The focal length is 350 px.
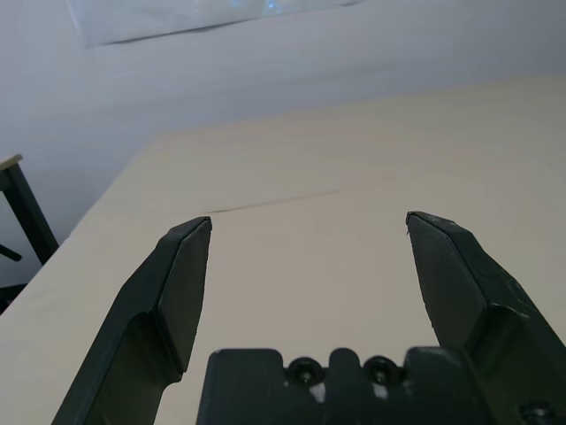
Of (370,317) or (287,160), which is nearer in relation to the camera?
(370,317)

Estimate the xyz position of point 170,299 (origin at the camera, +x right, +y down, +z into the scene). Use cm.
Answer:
(-2.8, 2.1, 8.6)

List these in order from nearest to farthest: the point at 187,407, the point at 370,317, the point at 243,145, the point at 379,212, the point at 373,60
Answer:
the point at 187,407, the point at 370,317, the point at 379,212, the point at 243,145, the point at 373,60

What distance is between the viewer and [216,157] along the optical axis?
69.4cm

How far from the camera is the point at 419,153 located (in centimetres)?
57.7

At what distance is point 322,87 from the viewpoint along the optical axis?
3.556 ft

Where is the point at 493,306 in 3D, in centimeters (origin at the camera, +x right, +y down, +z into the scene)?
(4.5, 2.0, 7.4)

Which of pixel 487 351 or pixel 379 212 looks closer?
pixel 487 351

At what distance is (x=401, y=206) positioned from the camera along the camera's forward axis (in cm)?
42.0

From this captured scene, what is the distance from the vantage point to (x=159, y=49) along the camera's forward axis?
3.401 feet

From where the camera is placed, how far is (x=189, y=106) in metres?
1.115

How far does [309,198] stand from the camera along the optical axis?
0.468 m

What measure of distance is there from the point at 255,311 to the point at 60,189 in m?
1.274

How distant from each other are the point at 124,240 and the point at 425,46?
3.344ft

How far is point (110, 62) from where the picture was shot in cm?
105.6

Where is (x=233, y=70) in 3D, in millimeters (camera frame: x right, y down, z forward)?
(-154, -438, 1063)

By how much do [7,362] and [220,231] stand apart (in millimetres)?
223

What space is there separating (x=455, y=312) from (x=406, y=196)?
0.375 metres

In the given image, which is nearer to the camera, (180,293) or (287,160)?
(180,293)

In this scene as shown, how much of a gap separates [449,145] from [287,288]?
1.444 ft

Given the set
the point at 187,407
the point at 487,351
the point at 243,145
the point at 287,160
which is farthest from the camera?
the point at 243,145

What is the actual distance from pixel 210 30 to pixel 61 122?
59.1 cm

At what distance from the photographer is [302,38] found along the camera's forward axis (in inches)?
40.18
